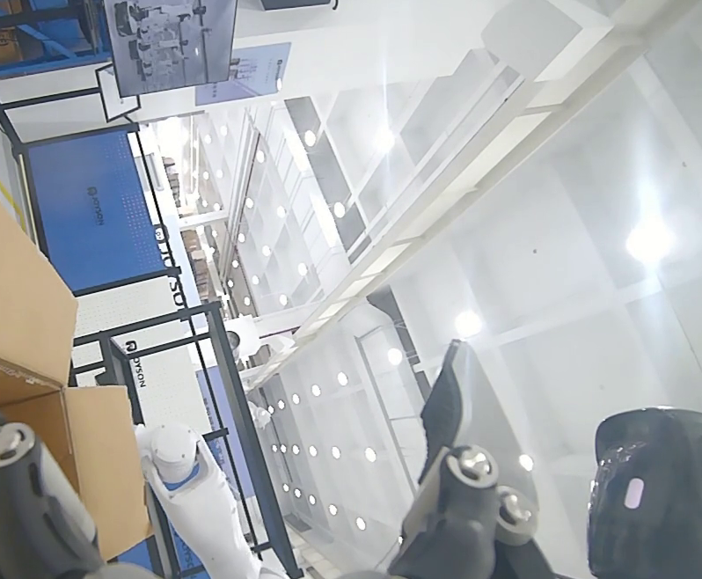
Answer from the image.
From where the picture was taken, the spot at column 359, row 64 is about 399 cm away.
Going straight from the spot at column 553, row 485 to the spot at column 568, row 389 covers 100 cm.
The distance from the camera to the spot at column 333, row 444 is 645 cm.
